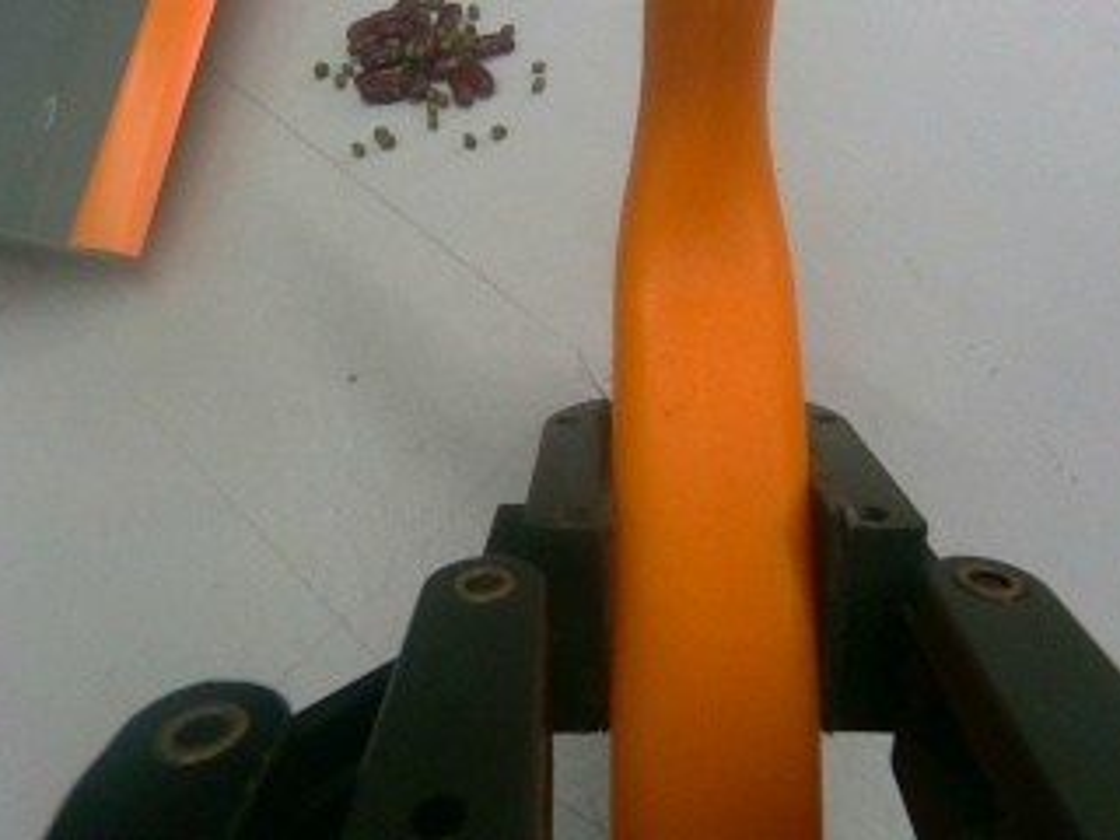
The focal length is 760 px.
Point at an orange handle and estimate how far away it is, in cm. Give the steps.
Location: (712, 572)
Edges: (614, 420), (803, 420)
Size in pixels = 803 - 614 = 189 px
True size ≈ 2.2 cm
Distance = focal length · true size / size in pixels = 760 · 2.2 / 189 = 8.8 cm
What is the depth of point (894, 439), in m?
0.20
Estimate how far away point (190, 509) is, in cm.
19.5
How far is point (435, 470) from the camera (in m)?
0.20
